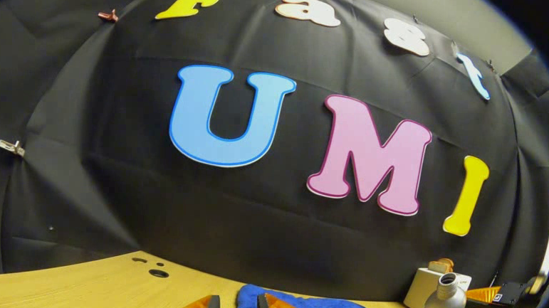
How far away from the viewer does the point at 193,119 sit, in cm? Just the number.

60.6

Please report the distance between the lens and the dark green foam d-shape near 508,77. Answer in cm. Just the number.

Dark green foam d-shape not visible.

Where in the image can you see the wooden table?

69,307

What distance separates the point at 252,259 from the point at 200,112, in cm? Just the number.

48.8

